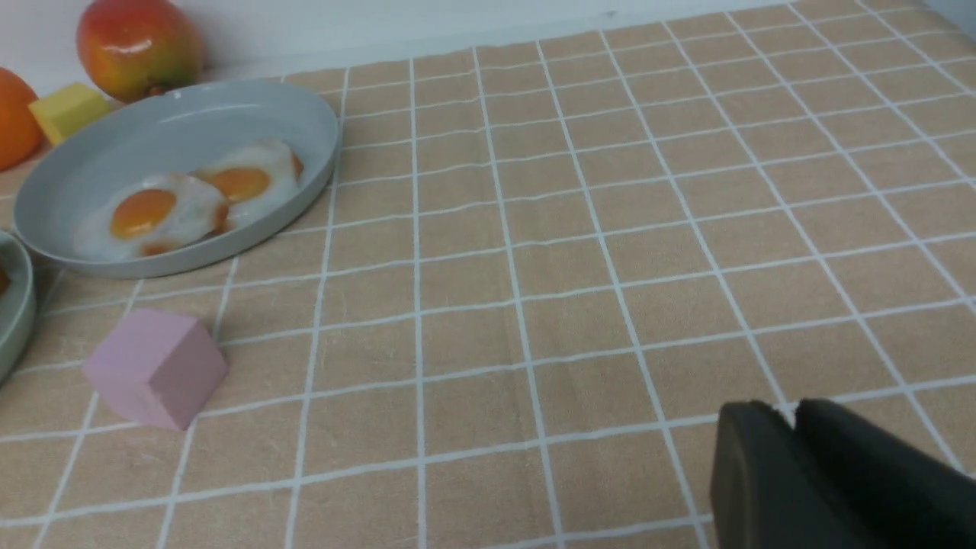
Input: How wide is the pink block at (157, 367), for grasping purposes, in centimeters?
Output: 4.7 cm.
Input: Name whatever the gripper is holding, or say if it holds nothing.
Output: nothing visible
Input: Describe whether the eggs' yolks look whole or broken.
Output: The yolks look whole.
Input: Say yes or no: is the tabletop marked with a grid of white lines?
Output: yes
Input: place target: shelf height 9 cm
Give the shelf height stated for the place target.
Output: 9 cm
